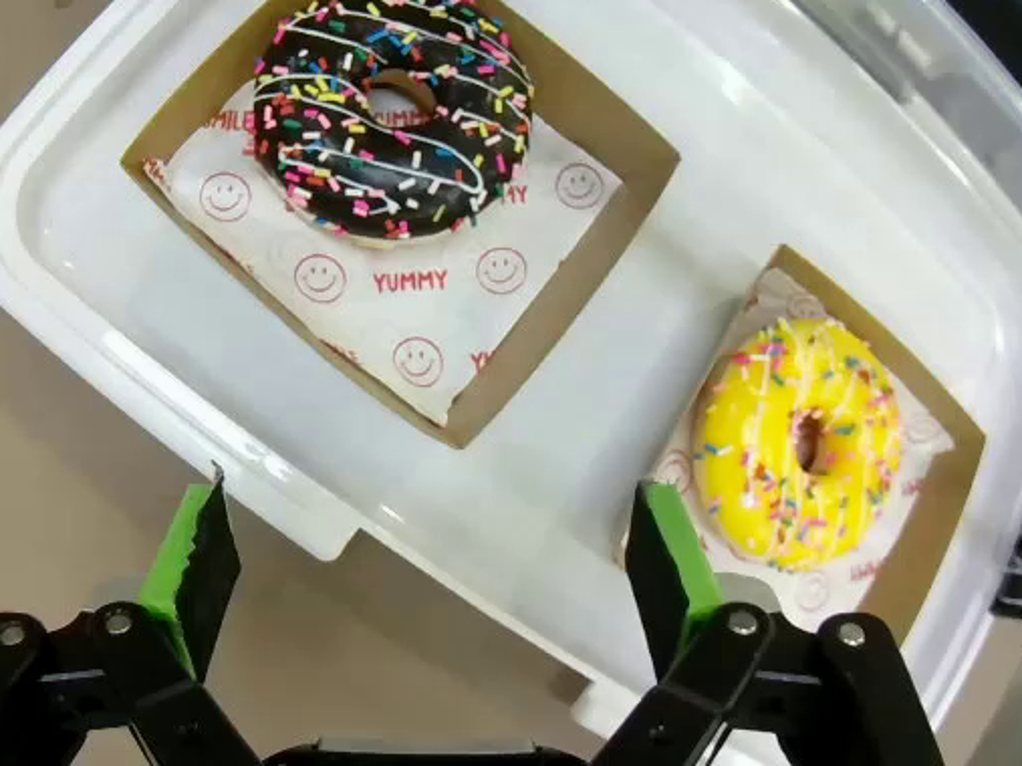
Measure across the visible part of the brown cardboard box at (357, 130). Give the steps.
True size: about 14.8 cm
Opposite edges: (238, 29), (575, 314)
Apparent size = sqrt((575 - 238)^2 + (314 - 29)^2) = 441 px
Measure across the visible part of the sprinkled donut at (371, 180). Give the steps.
True size: about 8.9 cm
Opposite edges: (254, 100), (529, 120)
Apparent size = sqrt((529 - 254)^2 + (120 - 100)^2) = 276 px
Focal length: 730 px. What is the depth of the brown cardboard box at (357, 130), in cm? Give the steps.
Depth = focal length * true size / apparent size = 730 * 14.8 / 441 = 24.5 cm
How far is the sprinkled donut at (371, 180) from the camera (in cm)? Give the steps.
Depth = focal length * true size / apparent size = 730 * 8.9 / 276 = 23.5 cm
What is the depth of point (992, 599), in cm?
24.3
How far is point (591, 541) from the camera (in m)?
0.245
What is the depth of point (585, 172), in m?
0.267
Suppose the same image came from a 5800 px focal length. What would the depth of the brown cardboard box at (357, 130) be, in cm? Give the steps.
Depth = focal length * true size / apparent size = 5800 * 14.8 / 441 = 194.6 cm
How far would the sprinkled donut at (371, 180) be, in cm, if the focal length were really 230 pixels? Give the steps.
Depth = focal length * true size / apparent size = 230 * 8.9 / 276 = 7.4 cm
